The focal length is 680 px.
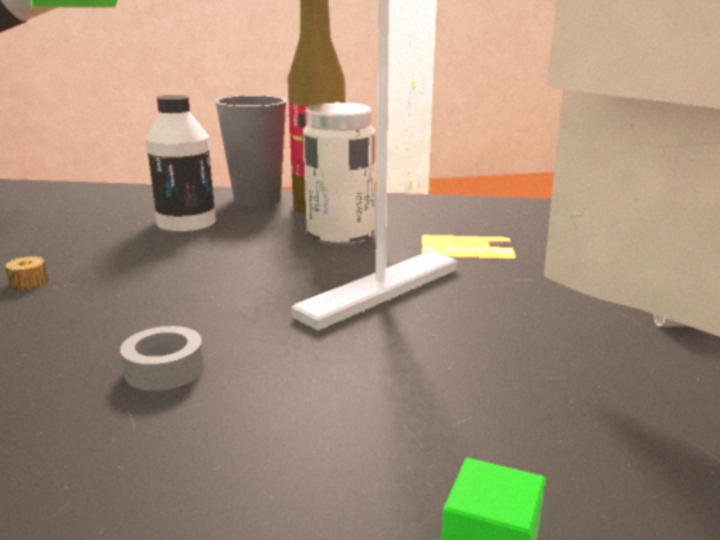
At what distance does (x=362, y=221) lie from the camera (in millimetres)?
643

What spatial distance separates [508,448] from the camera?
36.3 cm

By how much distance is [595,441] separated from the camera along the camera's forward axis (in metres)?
0.368

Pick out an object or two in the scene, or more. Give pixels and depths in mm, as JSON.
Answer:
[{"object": "jar", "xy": [339, 173], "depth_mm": 618}, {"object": "card", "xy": [468, 247], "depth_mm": 645}, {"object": "cup", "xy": [254, 146], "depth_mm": 732}, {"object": "cube", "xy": [492, 525], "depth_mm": 265}]

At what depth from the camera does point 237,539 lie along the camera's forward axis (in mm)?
306

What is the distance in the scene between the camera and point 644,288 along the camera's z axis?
397 millimetres

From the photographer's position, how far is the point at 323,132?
60.9cm

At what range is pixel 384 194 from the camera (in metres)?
0.514

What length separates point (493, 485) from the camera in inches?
11.16
